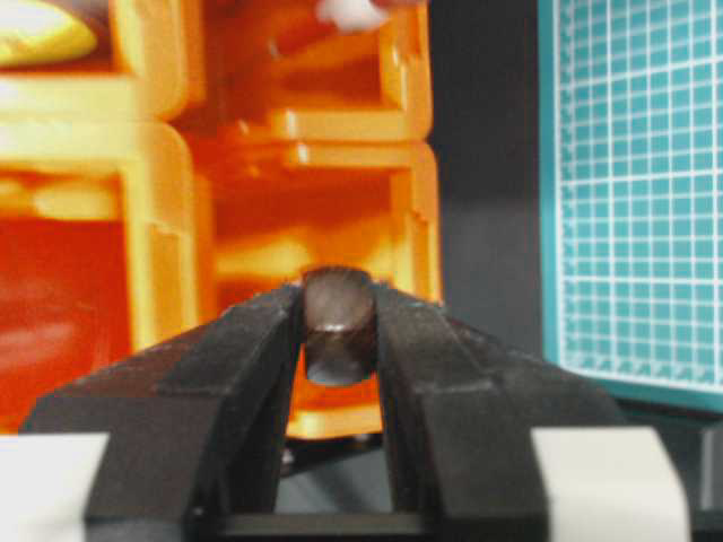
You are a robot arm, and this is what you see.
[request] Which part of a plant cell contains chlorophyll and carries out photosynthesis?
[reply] The chloroplast contains chlorophyll and carries out photosynthesis.
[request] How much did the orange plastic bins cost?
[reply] The photo can't tell us what the bins cost.
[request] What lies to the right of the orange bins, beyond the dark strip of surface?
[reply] A teal mat with a white grid lies to the right of the bins.
[request] Work out how far the green cutting mat at column 632, row 180 is from the camera's viewpoint.
[reply] 14.0 inches
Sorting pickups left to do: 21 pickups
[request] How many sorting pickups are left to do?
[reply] There are 21 pickups left to do.
[request] The green cutting mat at column 632, row 180 to the spot at pixel column 610, row 172, how far?
[reply] 0.5 inches
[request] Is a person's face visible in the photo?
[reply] No, there is no face visible in the photo.
[request] 30 inches — is the spot at column 284, row 171 closer than that to the camera?
[reply] yep
